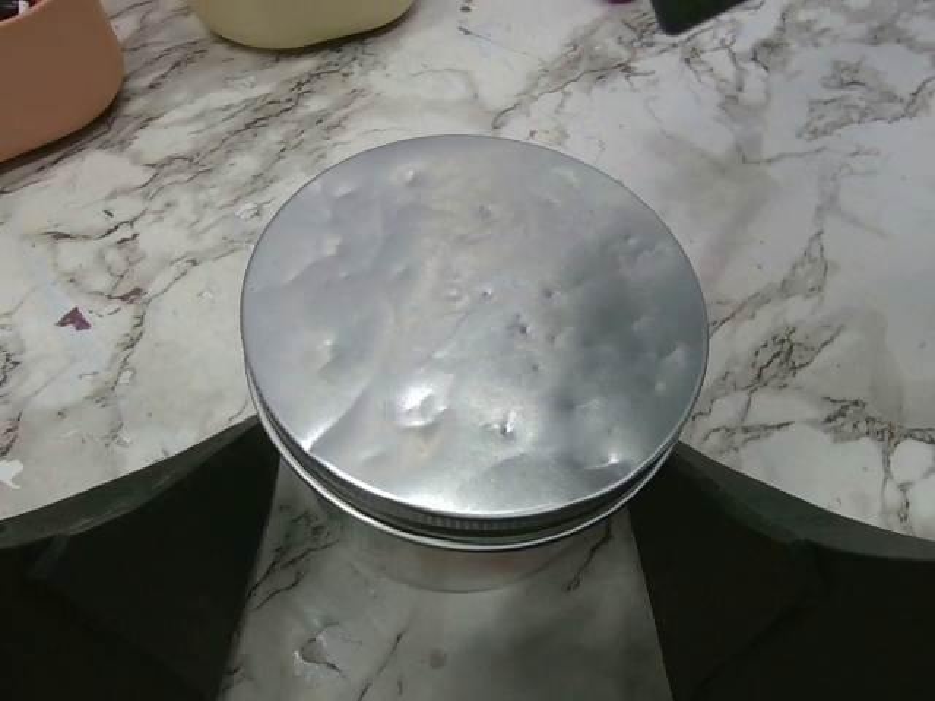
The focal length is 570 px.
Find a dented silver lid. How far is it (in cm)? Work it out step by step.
Pixel: (475, 322)
Endpoints: (243, 334), (706, 334)
Span in pixels = 706 - 243 = 463 px
Actual span ≈ 7.7 cm
Distance from the camera = focal length · actual span / span in pixels = 570 · 7.7 / 463 = 9.5 cm
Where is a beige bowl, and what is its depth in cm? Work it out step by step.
Pixel: (252, 22)
Endpoints: (205, 24), (386, 24)
Span in pixels = 386 - 205 = 181 px
Actual span ≈ 7.2 cm
Distance from the camera = focal length · actual span / span in pixels = 570 · 7.2 / 181 = 22.7 cm
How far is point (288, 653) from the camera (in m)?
0.13
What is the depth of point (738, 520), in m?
0.08
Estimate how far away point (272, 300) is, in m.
0.10
